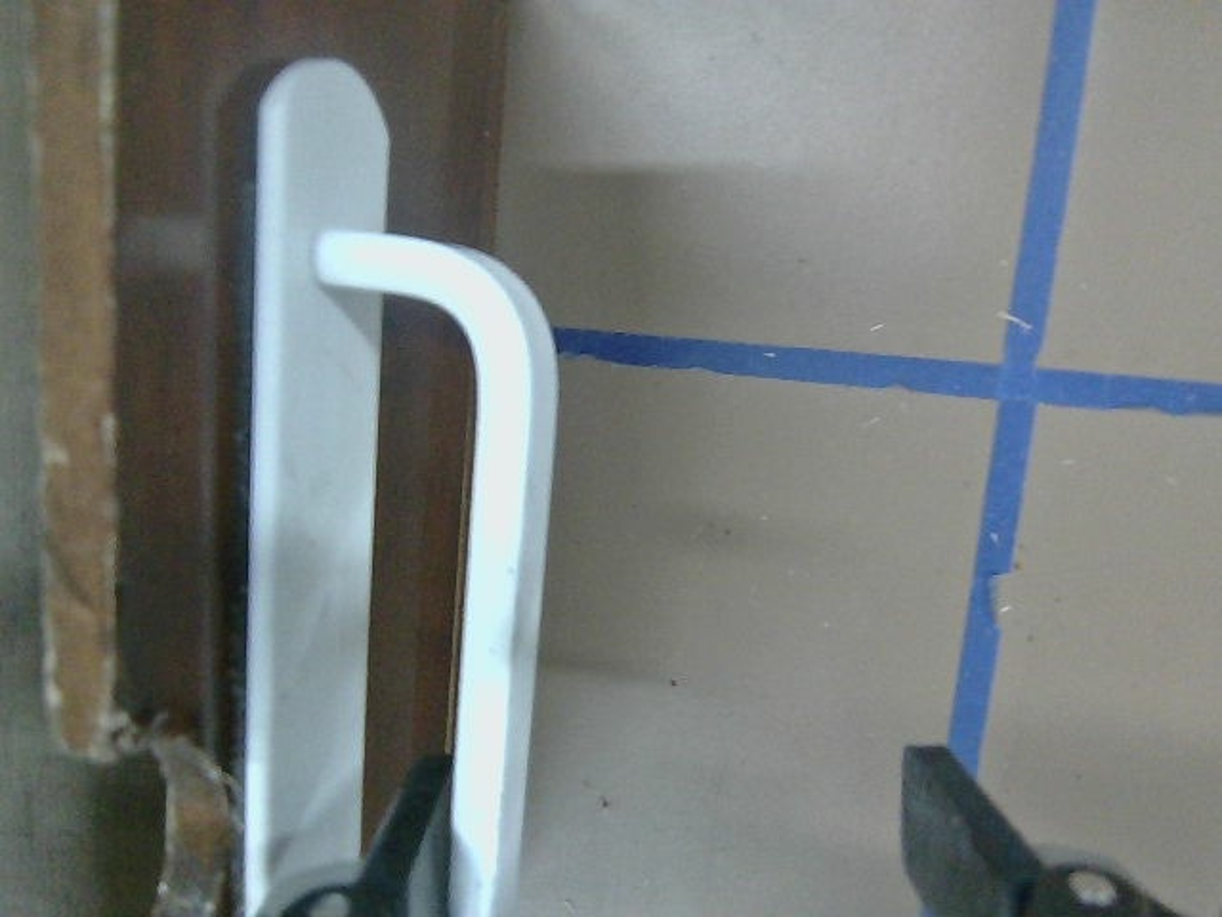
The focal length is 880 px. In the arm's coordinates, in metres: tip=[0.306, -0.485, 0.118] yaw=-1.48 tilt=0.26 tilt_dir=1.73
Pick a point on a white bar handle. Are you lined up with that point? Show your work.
White bar handle: pixel (505, 575)
Where the gripper would land: (755, 606)
Gap right in the image ≈ -0.016 m
Gap up in the image ≈ 0.048 m
Image right, in the arm's axes = (cos(yaw), sin(yaw)) = (cos(-1.48), sin(-1.48)) = (0.091, -0.996)
Image up, in the arm's axes = (-sin(yaw), cos(yaw)) = (0.996, 0.091)
Move = gap right * image right + gap up * image up = -0.016 * (0.091, -0.996) + 0.048 * (0.996, 0.091) = (0.046, 0.020) m
New position = tip + move = (0.306, -0.485) + (0.046, 0.020) = (0.352, -0.465) m
Distance to move = sqrt(0.046^2 + 0.020^2) = 0.050 m
Lined up (within 0.02 m)? 0.050 >= 0.02, so no
